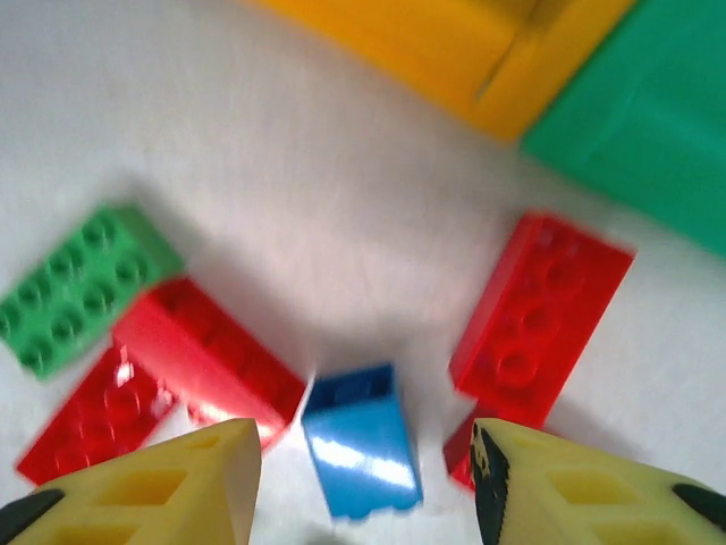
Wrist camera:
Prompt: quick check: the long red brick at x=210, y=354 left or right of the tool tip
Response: left

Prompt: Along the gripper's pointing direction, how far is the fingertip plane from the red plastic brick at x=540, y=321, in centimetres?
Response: approx. 5.2cm

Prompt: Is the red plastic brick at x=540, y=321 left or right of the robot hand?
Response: right

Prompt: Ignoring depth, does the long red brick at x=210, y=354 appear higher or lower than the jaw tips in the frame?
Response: higher

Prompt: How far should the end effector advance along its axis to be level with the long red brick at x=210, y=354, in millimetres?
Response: approx. 47mm

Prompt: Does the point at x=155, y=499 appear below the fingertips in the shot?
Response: yes

